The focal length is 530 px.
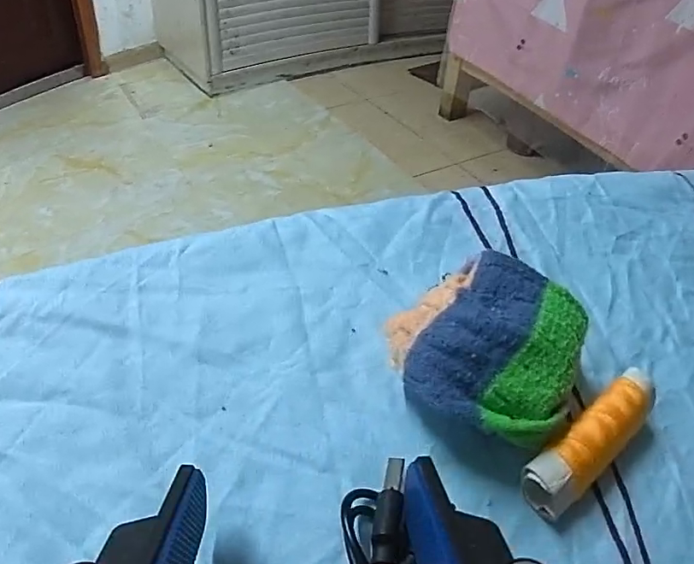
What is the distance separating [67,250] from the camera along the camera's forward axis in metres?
1.268

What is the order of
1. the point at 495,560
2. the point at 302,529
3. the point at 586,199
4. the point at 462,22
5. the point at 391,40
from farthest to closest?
the point at 391,40, the point at 462,22, the point at 586,199, the point at 302,529, the point at 495,560

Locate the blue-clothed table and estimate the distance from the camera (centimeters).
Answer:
(128, 365), 15.5 centimeters

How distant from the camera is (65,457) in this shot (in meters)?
0.131

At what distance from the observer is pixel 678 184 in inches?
10.28

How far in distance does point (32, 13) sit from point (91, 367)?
7.803 feet

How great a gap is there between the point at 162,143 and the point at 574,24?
1334 millimetres

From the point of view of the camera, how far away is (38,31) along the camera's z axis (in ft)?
6.005

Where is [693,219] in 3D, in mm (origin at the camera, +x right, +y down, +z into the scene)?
(189, -40, 240)

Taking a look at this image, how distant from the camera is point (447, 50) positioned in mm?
1677

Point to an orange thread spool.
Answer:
(590, 442)

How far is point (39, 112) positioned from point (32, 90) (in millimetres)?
237

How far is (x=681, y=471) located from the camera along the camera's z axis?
0.142m

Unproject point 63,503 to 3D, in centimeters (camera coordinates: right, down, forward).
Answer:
(-7.8, 6.0, 12.1)

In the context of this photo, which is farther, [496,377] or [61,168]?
[61,168]

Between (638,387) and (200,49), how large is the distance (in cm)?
197.6

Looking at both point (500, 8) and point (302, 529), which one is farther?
point (500, 8)

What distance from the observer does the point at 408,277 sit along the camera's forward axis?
193mm

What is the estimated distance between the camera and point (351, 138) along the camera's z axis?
1699mm
